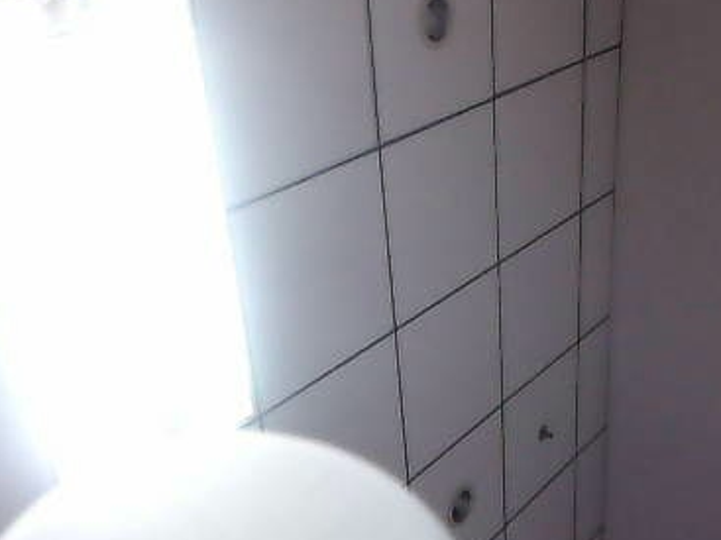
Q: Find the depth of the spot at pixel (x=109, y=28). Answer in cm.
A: 179.1 centimeters
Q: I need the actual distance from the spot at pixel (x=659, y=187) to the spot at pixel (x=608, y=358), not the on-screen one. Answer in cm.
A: 80.3 centimeters
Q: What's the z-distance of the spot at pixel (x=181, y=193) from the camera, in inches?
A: 78.8 inches
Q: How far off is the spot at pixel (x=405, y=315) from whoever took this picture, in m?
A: 2.759 meters
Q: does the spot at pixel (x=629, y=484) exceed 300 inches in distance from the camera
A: no
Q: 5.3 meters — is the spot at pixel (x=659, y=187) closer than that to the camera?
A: yes
